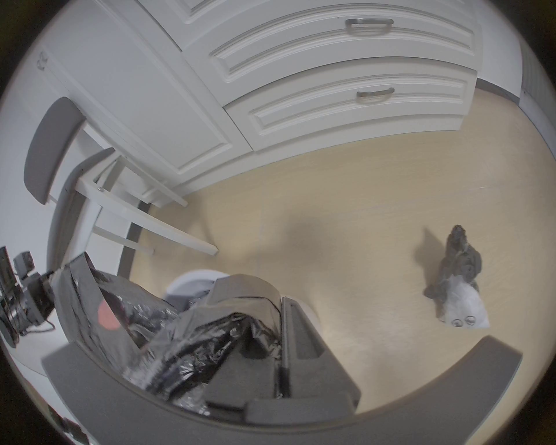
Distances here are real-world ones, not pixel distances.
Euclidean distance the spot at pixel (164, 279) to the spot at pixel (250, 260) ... 0.46 m
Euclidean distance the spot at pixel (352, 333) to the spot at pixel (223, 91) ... 0.62 m
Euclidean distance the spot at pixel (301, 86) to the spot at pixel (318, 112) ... 0.09 m
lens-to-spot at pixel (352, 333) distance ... 0.24 m
